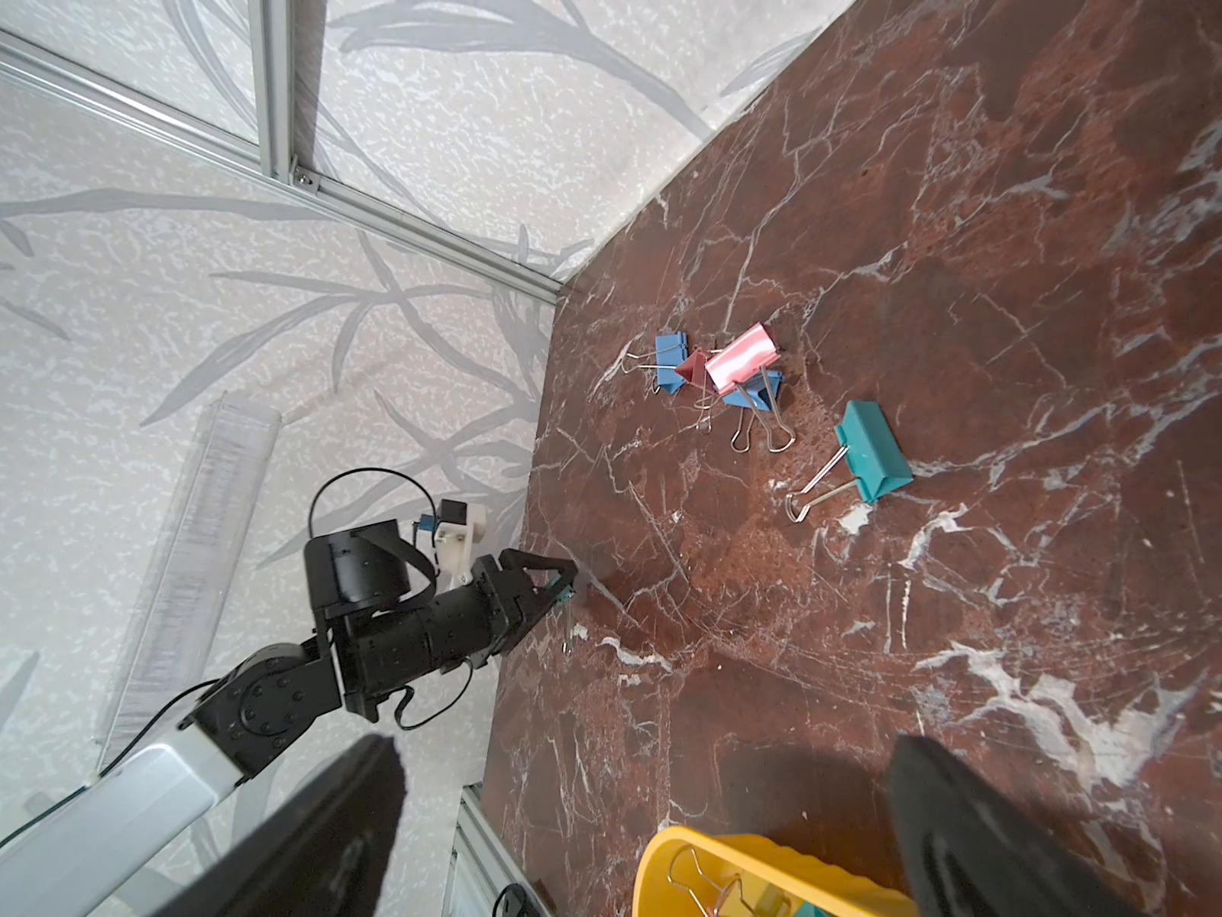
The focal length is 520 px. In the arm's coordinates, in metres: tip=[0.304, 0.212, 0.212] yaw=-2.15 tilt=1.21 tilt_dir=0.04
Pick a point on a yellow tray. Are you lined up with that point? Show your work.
Yellow tray: pixel (743, 857)
Spot straight below the gripper: (1092, 731)
Gap right in the image: about -0.127 m
Gap up in the image: about -0.054 m
Image right, in the arm's axes = (cos(yaw), sin(yaw)) = (cos(-2.15), sin(-2.15)) = (-0.547, -0.837)
Image up, in the arm's axes = (-sin(yaw), cos(yaw)) = (0.837, -0.547)
Move = gap right * image right + gap up * image up = -0.127 * (-0.547, -0.837) + (-0.054) * (0.837, -0.547) = (0.024, 0.136) m
Target = tip + move = (0.304, 0.212) + (0.024, 0.136) = (0.328, 0.348) m
Length of the move = sqrt(0.024^2 + 0.136^2) = 0.138 m
Lined up (within 0.02 m)? 0.138 >= 0.02, so no
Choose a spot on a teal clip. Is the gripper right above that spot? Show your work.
Teal clip: pixel (870, 450)
Spot straight below the gripper: (1092, 731)
Gap right in the image: about -0.059 m
Gap up in the image: about 0.126 m
Image right, in the arm's axes = (cos(yaw), sin(yaw)) = (cos(-2.15), sin(-2.15)) = (-0.547, -0.837)
Image up, in the arm's axes = (-sin(yaw), cos(yaw)) = (0.837, -0.547)
Move = gap right * image right + gap up * image up = -0.059 * (-0.547, -0.837) + 0.126 * (0.837, -0.547) = (0.138, -0.020) m
Target = tip + move = (0.304, 0.212) + (0.138, -0.020) = (0.442, 0.192) m
Length of the move = sqrt(0.138^2 + (-0.020)^2) = 0.139 m
Lined up (within 0.02 m)? 0.139 >= 0.02, so no
